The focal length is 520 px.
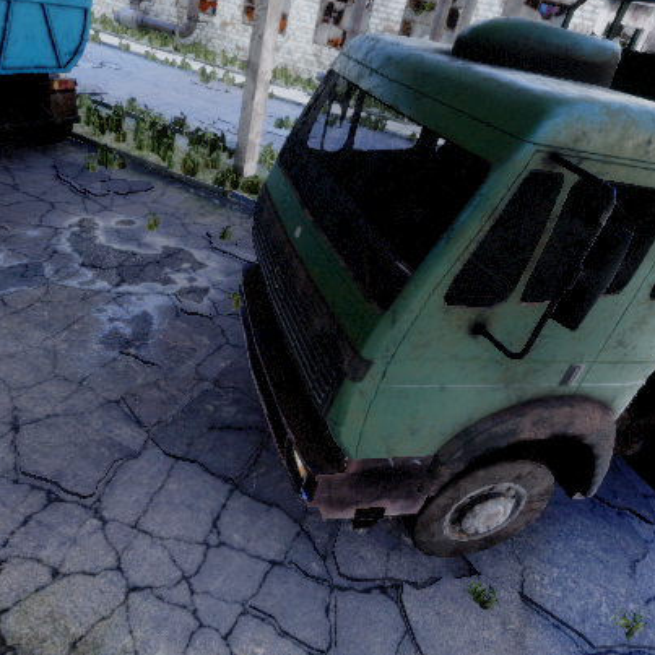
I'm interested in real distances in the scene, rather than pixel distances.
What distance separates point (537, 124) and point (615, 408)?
7.68 feet

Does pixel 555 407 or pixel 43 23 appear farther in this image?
pixel 43 23

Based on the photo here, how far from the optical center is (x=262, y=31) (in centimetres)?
1054

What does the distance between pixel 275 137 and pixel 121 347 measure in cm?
1161

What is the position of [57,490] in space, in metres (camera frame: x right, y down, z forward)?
(-2.27, 1.36, 4.23)

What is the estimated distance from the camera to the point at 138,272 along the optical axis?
7474 mm

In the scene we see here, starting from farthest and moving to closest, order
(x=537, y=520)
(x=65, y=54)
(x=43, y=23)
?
(x=65, y=54), (x=43, y=23), (x=537, y=520)

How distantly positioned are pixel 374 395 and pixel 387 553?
2077 millimetres

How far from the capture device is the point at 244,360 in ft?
20.7

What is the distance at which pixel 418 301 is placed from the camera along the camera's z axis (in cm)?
275

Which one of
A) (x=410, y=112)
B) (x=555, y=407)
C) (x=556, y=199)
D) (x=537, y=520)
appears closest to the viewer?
(x=556, y=199)

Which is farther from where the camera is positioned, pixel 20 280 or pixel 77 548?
pixel 20 280

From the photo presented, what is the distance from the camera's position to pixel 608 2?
180 ft

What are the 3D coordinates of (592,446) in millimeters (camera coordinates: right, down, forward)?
(1934, 873, 3945)

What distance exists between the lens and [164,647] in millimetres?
3464

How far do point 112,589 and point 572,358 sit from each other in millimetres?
3555

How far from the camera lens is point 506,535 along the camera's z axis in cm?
469

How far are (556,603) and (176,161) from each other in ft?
36.9

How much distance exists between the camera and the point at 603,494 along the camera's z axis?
577 cm

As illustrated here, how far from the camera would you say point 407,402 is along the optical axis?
317 centimetres

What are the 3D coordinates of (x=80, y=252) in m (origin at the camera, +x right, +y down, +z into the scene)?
(-3.70, -1.11, 7.55)

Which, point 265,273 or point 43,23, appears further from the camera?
point 43,23

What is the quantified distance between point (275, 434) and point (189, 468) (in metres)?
1.30
